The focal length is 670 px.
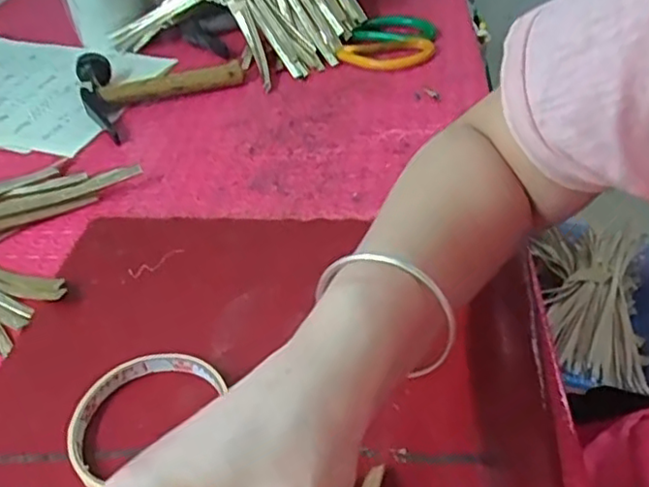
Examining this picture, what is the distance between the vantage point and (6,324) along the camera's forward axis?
43.0 centimetres

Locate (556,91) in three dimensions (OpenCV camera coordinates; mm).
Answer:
(101, -66, 293)

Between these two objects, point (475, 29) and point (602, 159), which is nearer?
point (602, 159)

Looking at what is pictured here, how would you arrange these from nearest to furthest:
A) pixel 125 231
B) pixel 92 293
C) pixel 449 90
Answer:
pixel 92 293 → pixel 125 231 → pixel 449 90

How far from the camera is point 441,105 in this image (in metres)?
0.599

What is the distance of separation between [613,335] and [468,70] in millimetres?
595

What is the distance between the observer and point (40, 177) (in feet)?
1.857

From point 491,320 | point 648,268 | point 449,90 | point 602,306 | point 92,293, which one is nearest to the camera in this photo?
point 491,320

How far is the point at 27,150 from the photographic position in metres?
0.624

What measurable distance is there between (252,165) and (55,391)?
25.5 cm

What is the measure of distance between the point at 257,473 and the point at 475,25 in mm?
642

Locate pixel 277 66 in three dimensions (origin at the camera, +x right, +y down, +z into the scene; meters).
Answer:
(-0.046, -0.174, 0.665)

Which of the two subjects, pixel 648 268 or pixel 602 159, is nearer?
pixel 602 159

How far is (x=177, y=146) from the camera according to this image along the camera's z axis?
1.951 feet

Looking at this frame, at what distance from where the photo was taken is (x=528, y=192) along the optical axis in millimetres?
335

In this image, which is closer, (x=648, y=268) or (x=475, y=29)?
(x=475, y=29)

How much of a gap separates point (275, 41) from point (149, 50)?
0.489ft

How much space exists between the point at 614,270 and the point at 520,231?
33.37 inches

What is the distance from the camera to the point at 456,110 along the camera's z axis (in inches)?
23.45

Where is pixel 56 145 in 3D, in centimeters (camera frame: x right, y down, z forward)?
(-24.9, -9.1, 62.6)

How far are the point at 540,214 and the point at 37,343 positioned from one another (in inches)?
12.02

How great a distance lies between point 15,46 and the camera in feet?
2.557

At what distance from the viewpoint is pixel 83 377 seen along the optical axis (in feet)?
1.225
